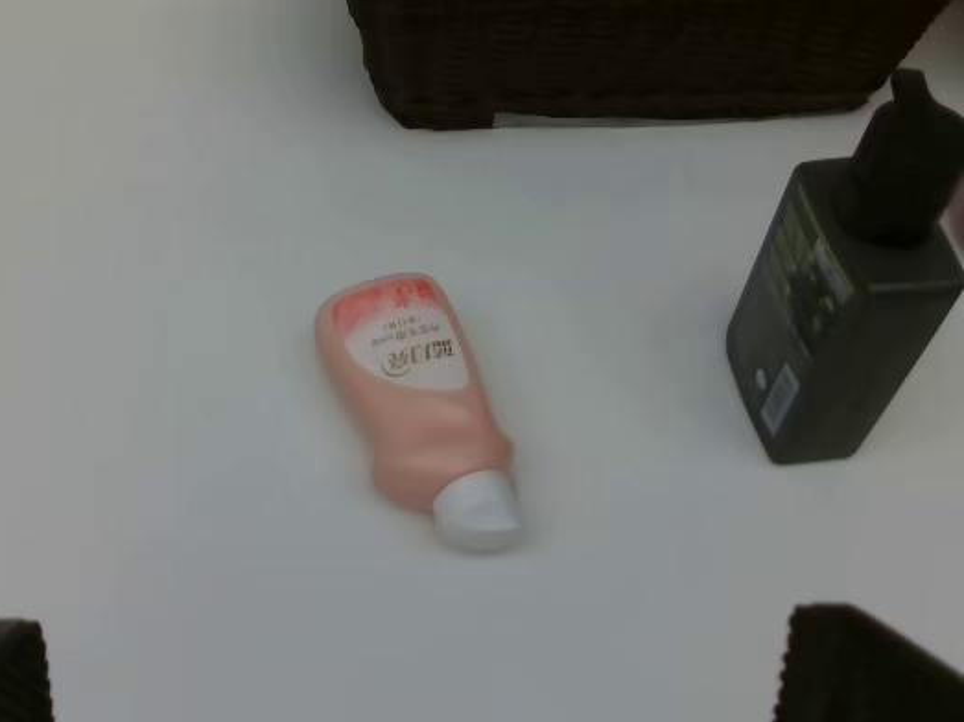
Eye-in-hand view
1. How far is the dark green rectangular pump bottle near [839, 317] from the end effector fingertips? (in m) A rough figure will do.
approx. 0.28 meters
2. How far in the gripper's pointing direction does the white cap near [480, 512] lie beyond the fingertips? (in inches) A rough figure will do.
approx. 9 inches
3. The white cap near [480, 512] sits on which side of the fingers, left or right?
right
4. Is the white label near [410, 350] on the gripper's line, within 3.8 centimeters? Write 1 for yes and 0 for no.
0
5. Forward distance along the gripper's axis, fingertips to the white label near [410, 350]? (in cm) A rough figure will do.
approx. 28 centimeters
